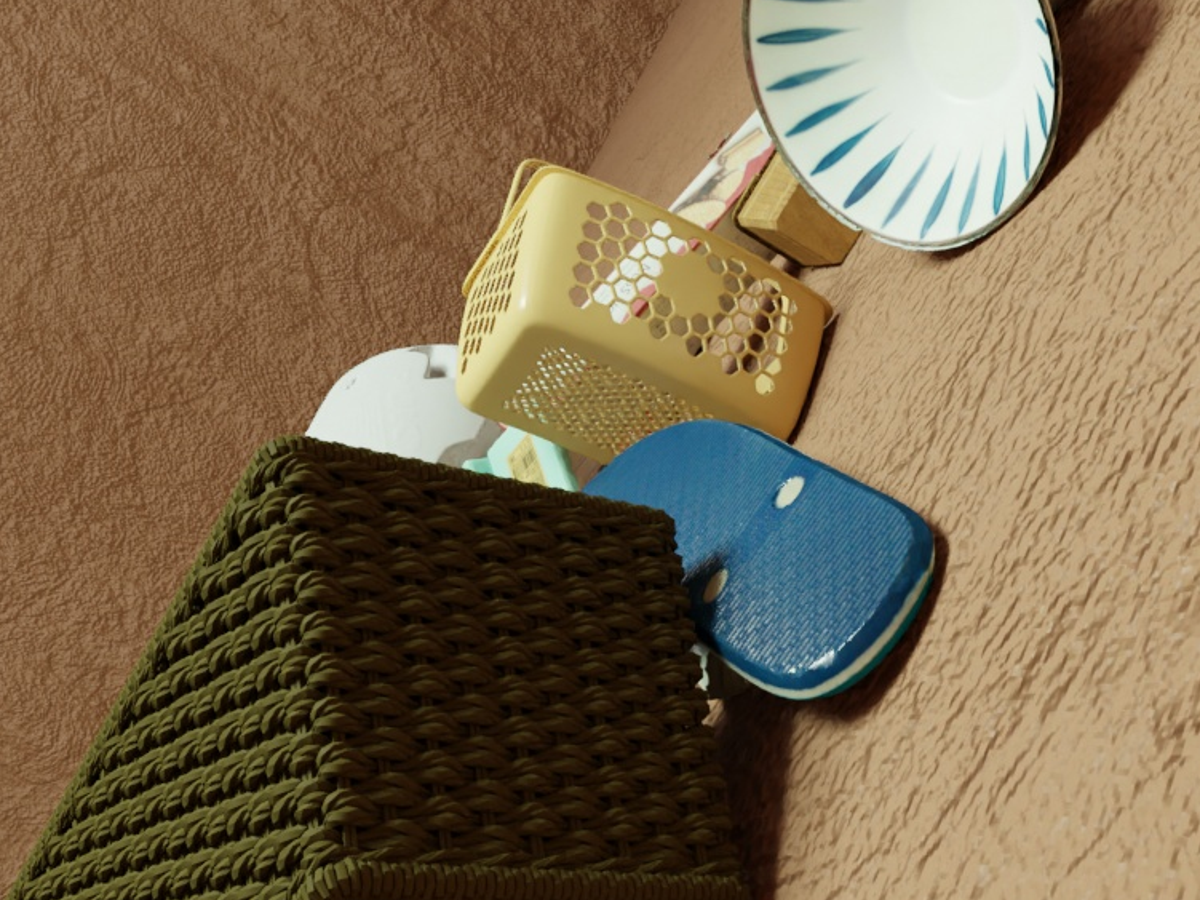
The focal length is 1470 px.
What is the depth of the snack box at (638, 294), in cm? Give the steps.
Edge pixels: (473, 265), (806, 407)
Actual span ≈ 22.8 cm
Span in the image = √((806 - 473)² + (407 - 265)²) = 362 px
Depth = focal length × actual span / span in the image = 1470 × 22.8 / 362 = 92.6 cm
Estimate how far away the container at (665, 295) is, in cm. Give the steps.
Edge pixels: (471, 271), (805, 406)
Actual span ≈ 20.1 cm
Span in the image = √((805 - 471)² + (406 - 271)²) = 360 px
Depth = focal length × actual span / span in the image = 1470 × 20.1 / 360 = 82.1 cm
